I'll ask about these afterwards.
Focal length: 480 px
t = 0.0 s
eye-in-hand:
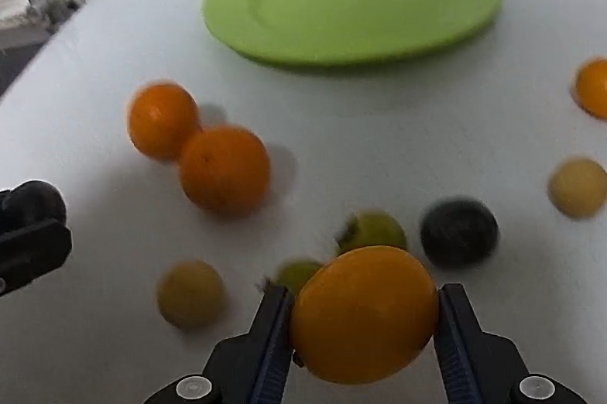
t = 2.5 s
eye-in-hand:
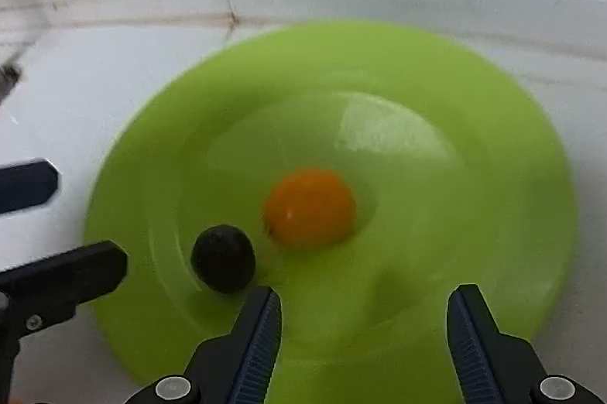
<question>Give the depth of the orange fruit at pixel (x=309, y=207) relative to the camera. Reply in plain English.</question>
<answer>It's about 18.7 cm away.</answer>
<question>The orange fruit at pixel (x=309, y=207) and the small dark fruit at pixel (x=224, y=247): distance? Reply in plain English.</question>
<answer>approx 3.7 cm</answer>
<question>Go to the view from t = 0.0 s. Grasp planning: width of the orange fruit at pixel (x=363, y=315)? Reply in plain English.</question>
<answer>Probably around 3.6 cm.</answer>
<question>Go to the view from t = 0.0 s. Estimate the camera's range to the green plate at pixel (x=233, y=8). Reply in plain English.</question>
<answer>It's about 32.5 cm away.</answer>
